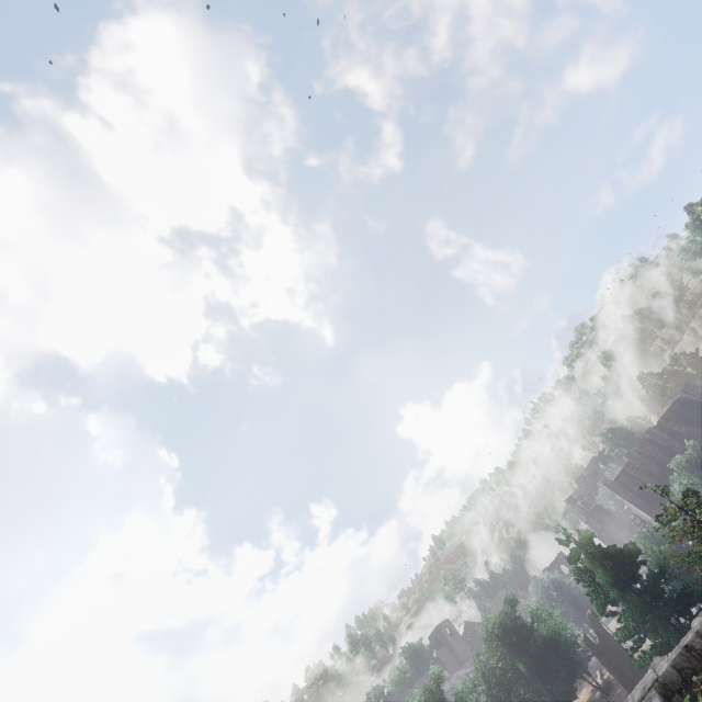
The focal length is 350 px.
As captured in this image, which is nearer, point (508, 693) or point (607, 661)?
point (508, 693)

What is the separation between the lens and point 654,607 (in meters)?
20.3

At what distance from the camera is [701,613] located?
9.15 m

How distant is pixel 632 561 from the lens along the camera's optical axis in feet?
69.5

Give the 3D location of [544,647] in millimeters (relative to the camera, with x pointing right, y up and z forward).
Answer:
(18167, -27842, 32938)

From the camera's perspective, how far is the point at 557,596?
57.2m

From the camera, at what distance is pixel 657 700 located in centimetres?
776

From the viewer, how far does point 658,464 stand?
47906 millimetres

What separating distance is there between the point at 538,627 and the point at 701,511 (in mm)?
27984

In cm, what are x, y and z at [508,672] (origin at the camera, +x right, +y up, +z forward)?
(1478, -3024, 3297)

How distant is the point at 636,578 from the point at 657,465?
3670 cm

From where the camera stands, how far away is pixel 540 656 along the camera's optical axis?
32.8 m

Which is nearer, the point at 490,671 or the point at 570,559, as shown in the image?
the point at 570,559

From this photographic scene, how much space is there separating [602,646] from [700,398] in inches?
1499

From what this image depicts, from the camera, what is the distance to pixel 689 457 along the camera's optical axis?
40250 millimetres

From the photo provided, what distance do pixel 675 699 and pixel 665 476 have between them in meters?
52.2

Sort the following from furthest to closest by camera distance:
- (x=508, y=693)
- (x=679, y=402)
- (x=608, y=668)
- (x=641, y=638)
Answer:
(x=679, y=402) → (x=608, y=668) → (x=508, y=693) → (x=641, y=638)

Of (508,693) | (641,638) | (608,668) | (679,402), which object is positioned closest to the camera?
(641,638)

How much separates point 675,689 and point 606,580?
16934mm

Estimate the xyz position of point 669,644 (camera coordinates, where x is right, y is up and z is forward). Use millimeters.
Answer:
(17873, -16458, 19688)

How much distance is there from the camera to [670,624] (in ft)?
64.1

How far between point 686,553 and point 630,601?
763 centimetres

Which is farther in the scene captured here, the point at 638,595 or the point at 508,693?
the point at 508,693
